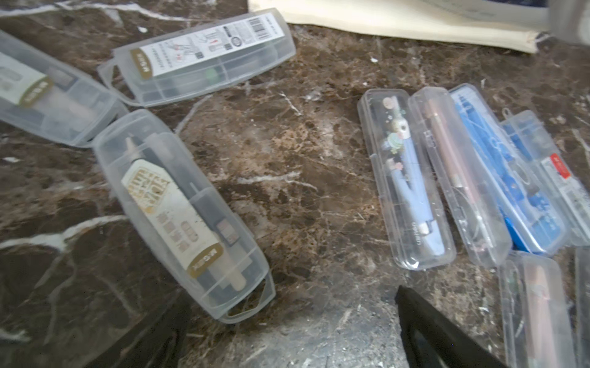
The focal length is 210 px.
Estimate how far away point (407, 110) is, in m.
0.173
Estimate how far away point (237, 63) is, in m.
0.153
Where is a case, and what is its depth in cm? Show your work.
Pixel: (421, 239)
Opposite edges: (377, 89), (428, 267)
Apparent size = √((428 - 377)² + (267 - 89)²) = 185 px
True size ≈ 13.7 cm
Distance = focal length × true size / apparent size = 210 × 13.7 / 185 = 15.6 cm
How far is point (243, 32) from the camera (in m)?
0.159
